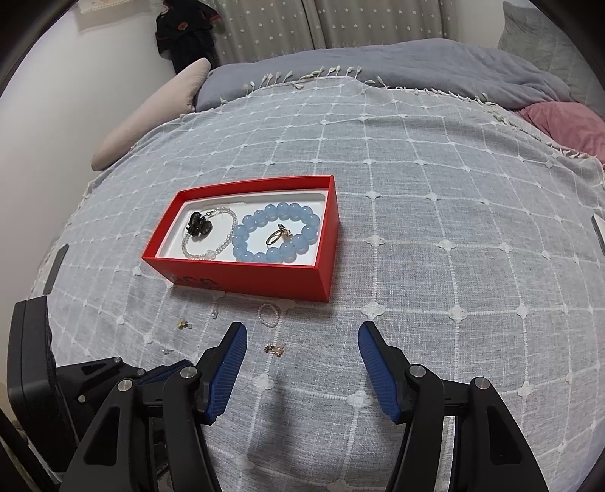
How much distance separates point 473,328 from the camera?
0.146 metres

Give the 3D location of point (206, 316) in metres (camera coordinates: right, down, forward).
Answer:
(-0.092, 0.048, 0.205)

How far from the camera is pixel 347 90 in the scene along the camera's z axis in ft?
1.566

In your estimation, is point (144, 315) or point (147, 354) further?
point (144, 315)

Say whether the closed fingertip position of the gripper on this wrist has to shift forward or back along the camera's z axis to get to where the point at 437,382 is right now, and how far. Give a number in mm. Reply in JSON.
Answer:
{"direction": "back", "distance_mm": 63}

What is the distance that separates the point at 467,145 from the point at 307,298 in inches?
13.98

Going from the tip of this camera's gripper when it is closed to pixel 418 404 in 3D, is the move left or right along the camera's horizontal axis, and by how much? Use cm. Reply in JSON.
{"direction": "right", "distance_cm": 3.6}

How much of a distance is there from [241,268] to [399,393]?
0.424ft

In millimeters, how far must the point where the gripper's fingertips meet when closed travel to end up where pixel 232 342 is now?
47

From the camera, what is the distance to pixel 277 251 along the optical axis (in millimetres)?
178

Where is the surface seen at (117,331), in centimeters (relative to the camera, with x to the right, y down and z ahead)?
(-23.2, 8.1, 21.5)

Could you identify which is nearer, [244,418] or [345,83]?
[244,418]

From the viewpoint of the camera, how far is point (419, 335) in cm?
15.6

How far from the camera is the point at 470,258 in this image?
0.585 feet

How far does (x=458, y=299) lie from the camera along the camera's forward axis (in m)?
0.162

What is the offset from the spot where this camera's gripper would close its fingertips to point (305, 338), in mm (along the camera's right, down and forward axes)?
(0, 19, 47)

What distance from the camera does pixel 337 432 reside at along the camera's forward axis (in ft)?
0.429

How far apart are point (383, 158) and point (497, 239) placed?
0.601ft

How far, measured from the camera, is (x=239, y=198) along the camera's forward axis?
0.221 meters

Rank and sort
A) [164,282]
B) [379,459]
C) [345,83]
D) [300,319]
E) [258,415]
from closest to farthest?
[379,459] → [258,415] → [300,319] → [164,282] → [345,83]

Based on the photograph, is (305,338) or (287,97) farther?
(287,97)

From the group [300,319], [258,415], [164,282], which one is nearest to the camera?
[258,415]

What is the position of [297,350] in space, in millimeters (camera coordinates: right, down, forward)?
(-5, 65, 172)

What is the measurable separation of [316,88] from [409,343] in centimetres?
67.0

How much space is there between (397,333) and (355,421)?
7.2 cm

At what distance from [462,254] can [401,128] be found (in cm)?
26.1

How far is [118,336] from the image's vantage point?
21.0 cm
